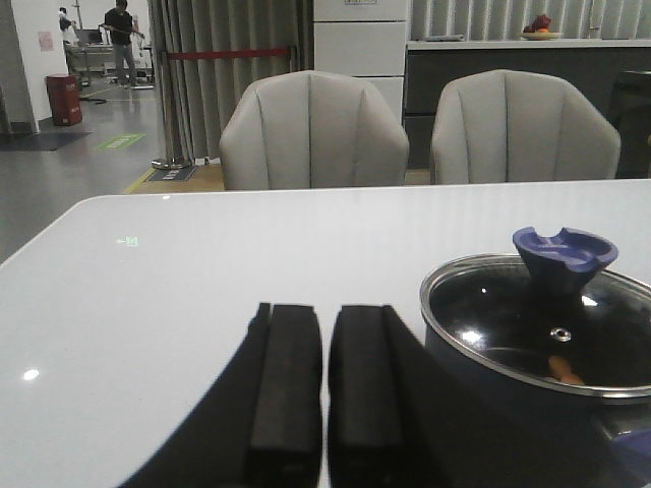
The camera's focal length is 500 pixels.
Would you say the point at x=296, y=202 sits under 1m away from the camera?
A. No B. Yes

B

Would you say the point at x=218, y=215 sits under 1.1m away from the camera?
A. No B. Yes

B

Would you say the point at x=619, y=243 sits under 0.45m away from the camera?
A. Yes B. No

B

